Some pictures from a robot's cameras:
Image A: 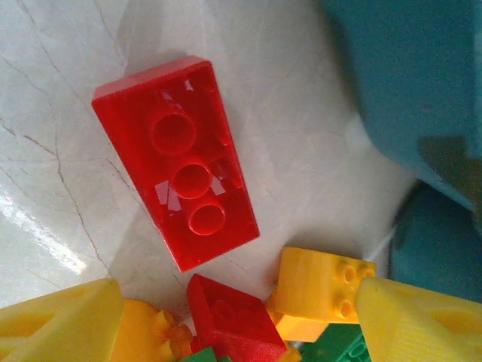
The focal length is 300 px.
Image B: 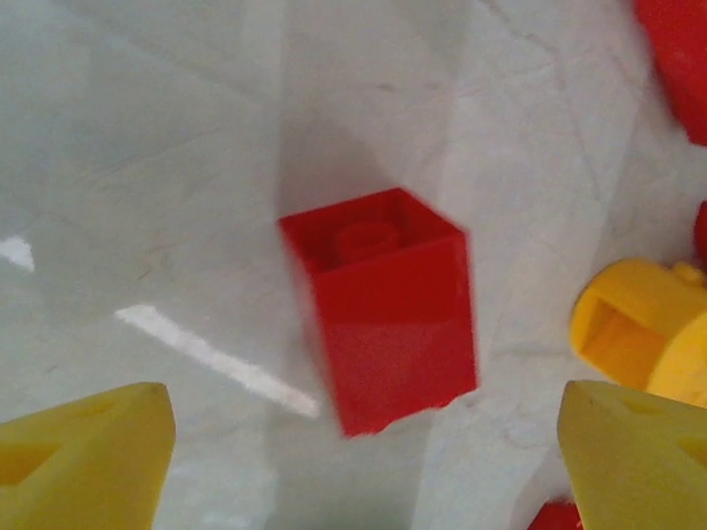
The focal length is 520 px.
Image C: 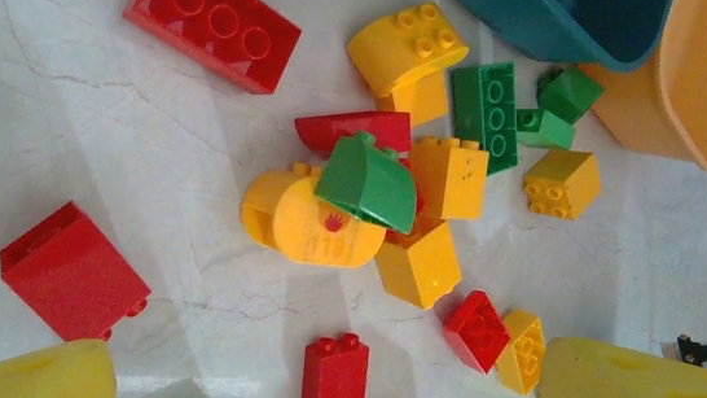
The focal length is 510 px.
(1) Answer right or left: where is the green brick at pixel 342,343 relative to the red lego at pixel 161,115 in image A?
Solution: right
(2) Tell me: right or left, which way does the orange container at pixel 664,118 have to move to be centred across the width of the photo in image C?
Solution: left
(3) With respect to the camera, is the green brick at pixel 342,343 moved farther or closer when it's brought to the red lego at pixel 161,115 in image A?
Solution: closer
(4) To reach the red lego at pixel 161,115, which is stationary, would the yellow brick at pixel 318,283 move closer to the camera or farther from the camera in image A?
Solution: closer
